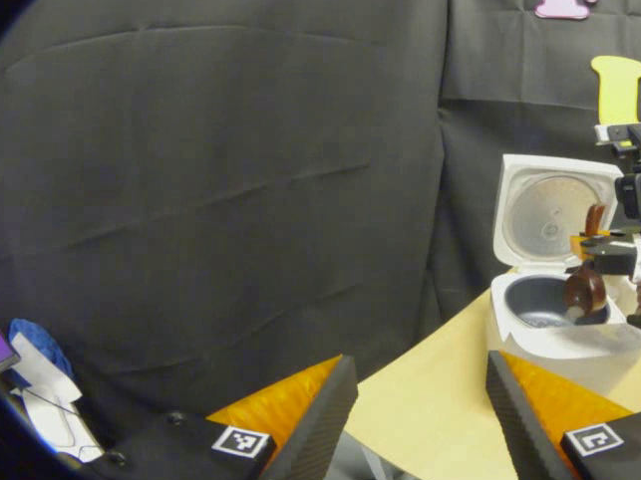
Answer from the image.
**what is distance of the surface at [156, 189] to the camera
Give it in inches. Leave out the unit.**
22.7

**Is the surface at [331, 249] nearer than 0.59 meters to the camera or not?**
no

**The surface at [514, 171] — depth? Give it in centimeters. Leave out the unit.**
45.4

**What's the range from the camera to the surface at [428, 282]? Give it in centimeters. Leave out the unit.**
112.9

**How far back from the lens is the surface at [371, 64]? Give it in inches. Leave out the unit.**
29.9

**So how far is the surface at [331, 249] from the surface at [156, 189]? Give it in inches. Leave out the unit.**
19.0

